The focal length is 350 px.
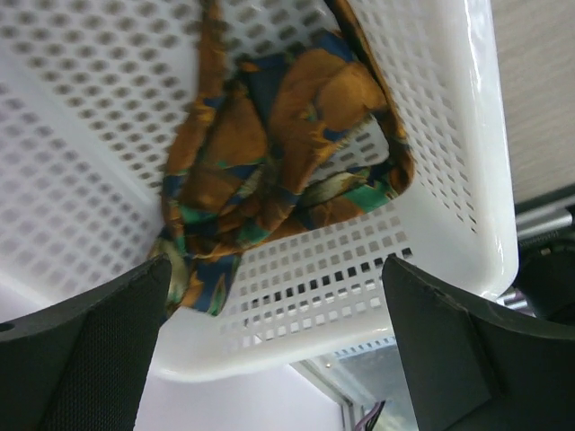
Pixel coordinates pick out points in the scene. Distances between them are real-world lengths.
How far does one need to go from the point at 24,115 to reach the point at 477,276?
0.940ft

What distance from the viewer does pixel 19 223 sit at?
19.2cm

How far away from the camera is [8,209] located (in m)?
0.189

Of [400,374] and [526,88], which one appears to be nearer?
[526,88]

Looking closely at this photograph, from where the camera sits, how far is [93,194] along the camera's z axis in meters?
0.237

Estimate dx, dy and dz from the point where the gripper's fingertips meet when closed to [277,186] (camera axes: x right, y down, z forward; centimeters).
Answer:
(-0.4, -3.8, 7.5)

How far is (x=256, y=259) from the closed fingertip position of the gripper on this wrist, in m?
0.152

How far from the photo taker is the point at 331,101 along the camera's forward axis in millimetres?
167

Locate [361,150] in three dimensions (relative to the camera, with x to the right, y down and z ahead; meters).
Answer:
(0.052, -0.048, 0.250)

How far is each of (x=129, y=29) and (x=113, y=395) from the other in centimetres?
18.9

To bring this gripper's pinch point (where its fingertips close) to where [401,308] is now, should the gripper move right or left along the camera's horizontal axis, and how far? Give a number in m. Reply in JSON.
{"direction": "right", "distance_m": 0.044}

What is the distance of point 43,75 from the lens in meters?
0.210

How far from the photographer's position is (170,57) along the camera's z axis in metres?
0.206

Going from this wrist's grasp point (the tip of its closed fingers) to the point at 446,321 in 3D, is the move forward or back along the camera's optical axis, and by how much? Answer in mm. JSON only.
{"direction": "back", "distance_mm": 56}

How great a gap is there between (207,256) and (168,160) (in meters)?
0.074

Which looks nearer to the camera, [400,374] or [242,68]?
[242,68]

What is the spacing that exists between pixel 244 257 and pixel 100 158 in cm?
13.4

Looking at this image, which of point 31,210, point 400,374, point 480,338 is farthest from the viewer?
point 400,374

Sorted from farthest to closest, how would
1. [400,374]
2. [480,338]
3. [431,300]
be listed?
[400,374]
[431,300]
[480,338]

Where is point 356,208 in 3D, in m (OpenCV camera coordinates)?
(0.046, -0.006, 0.237)

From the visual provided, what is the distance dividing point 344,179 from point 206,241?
0.110 meters

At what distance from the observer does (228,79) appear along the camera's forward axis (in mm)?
213

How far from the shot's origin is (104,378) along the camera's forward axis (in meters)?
0.092

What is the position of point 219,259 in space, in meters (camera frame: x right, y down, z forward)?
(-0.053, 0.032, 0.270)

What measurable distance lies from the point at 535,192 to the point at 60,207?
0.356 meters

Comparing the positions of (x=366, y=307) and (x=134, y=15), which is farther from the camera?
(x=366, y=307)

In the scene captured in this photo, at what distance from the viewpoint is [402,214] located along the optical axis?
9.87 inches
